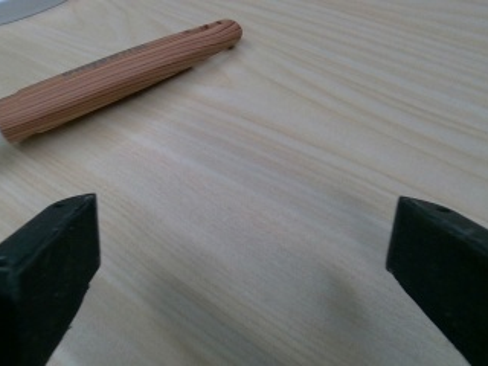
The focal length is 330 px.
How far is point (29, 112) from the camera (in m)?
0.13
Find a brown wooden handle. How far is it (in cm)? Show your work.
Location: (90, 87)
Opposite edges: (109, 56), (124, 96)
Apparent size = sqrt((124 - 109)^2 + (96 - 56)^2) = 43 px
Physical size ≈ 1.8 cm
Distance from the camera = focal length * physical size / apparent size = 330 * 1.8 / 43 = 13.8 cm
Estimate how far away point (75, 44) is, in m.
0.18
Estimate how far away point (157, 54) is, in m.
0.15
